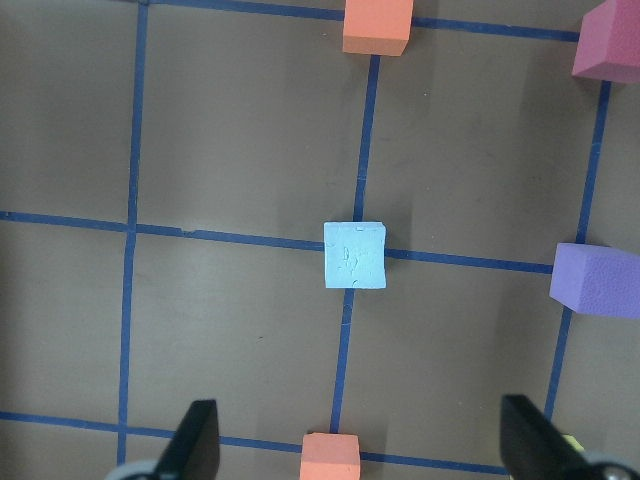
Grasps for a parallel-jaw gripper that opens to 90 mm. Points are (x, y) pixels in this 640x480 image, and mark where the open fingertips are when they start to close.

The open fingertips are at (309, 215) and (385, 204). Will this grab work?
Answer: No

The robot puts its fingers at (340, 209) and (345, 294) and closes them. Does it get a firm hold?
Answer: Yes

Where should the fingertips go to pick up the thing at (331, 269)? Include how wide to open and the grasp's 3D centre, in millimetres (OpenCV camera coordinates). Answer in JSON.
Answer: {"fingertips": [[315, 252], [392, 252]], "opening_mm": 77, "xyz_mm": [28, 16, 462]}

